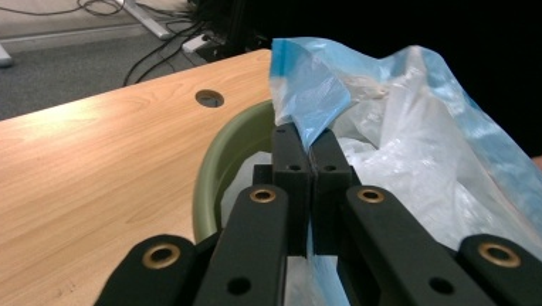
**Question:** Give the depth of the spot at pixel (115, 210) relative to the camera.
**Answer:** Roughly 34.6 cm.

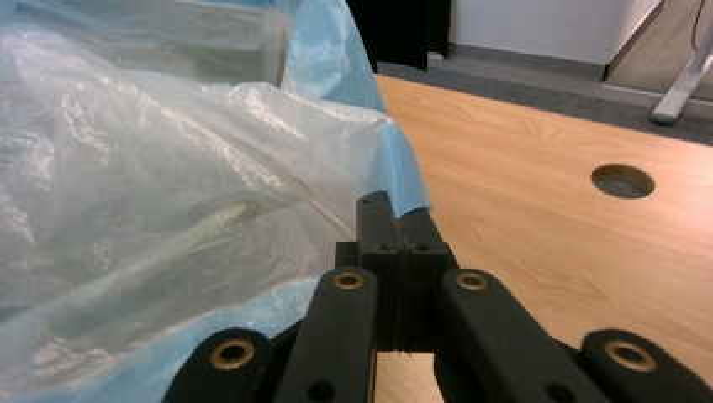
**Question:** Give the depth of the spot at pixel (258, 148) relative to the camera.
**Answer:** Roughly 17.6 cm.

